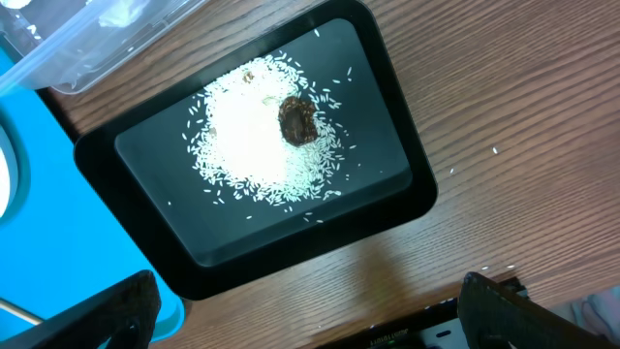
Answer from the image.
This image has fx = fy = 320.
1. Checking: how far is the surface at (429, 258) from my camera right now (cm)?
33.5 centimeters
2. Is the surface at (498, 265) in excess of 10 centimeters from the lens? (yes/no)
Yes
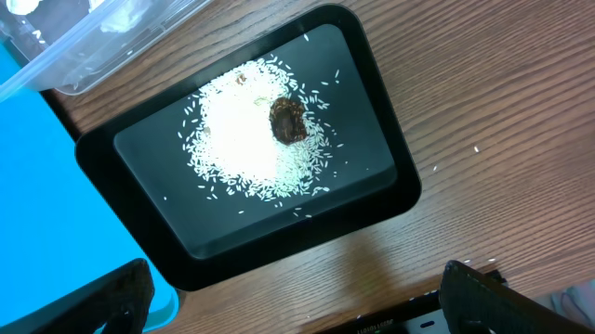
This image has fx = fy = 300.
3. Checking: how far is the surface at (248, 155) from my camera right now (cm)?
30.1 centimeters
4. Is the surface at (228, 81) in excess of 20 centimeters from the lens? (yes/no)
Yes
